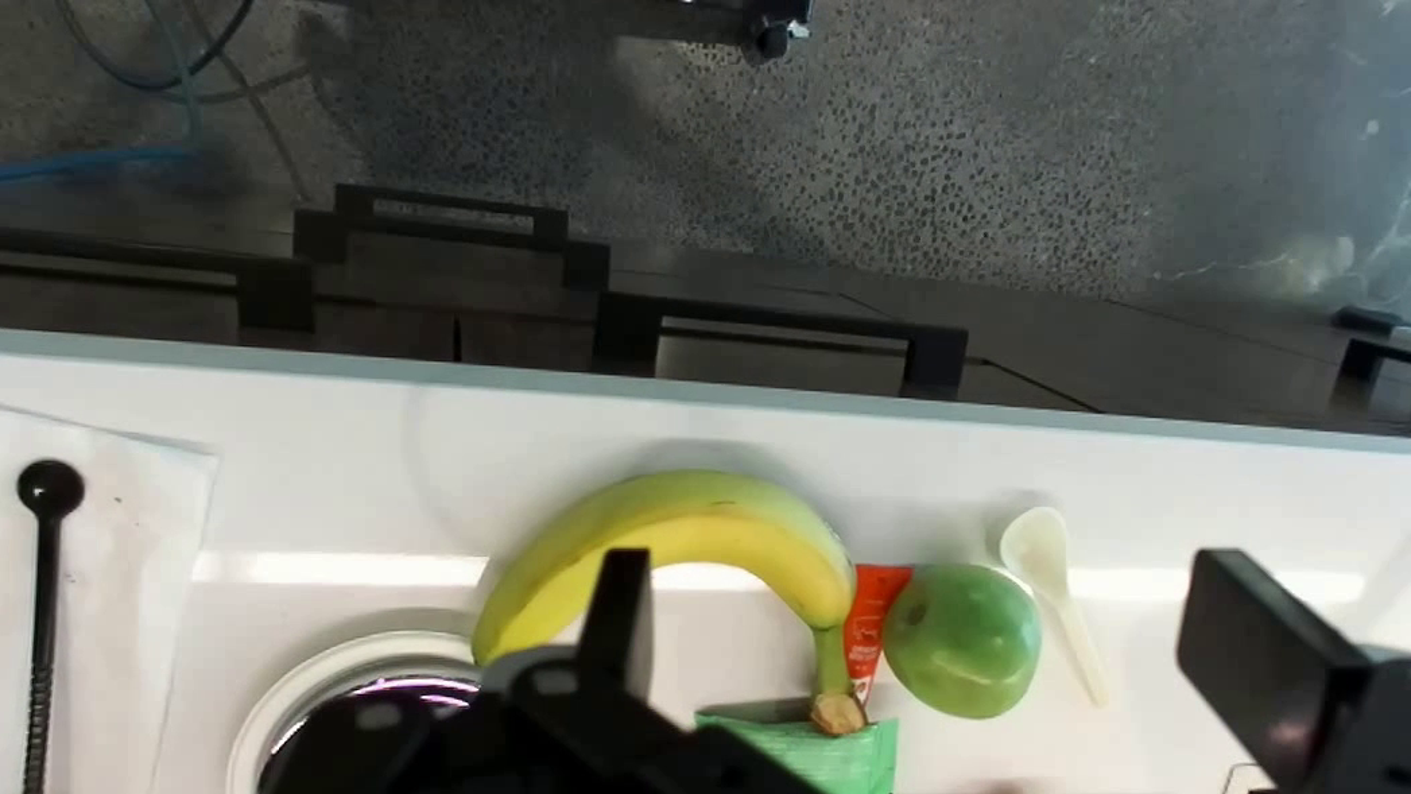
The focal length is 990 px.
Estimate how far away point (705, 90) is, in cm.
123.5
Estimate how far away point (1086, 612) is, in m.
0.53
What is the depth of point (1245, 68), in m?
1.46
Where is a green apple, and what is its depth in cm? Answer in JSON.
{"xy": [964, 615], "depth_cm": 45.8}
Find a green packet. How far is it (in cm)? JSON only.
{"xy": [844, 763], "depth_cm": 48.6}
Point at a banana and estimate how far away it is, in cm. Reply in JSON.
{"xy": [705, 516], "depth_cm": 41.6}
